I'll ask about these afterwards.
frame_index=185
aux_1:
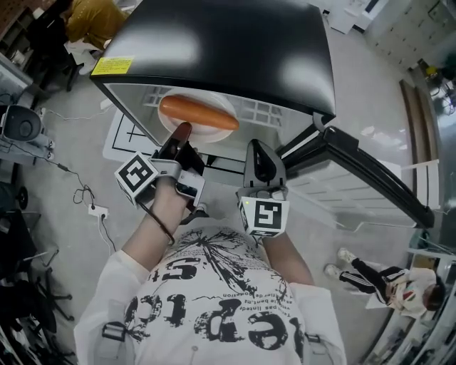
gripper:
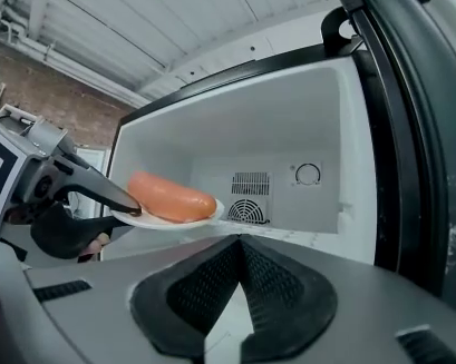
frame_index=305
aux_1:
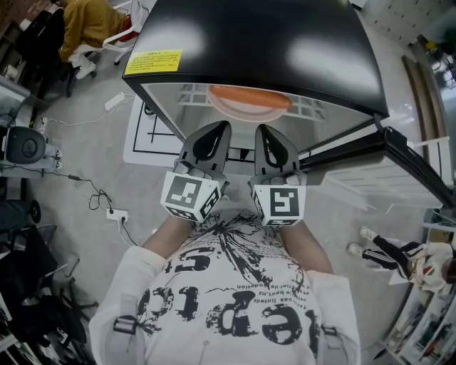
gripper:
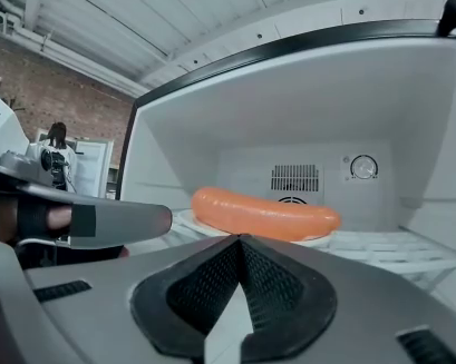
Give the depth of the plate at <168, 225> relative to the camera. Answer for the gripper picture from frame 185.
163 millimeters
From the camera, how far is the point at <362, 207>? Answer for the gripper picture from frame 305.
226 millimeters
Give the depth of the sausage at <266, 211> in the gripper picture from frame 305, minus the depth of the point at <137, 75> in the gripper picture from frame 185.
-2130 millimeters
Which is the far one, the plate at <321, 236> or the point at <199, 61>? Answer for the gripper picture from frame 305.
the point at <199, 61>
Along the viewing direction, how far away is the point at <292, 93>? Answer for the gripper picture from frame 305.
139 millimeters
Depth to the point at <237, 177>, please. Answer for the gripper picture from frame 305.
360 millimeters
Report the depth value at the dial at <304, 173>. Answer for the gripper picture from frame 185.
292 millimeters
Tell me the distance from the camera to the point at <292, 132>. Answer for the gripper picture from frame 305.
239 millimeters
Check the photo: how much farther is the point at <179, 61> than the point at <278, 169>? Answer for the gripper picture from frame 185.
1559 millimeters
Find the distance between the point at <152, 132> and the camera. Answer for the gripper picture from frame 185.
290 millimeters
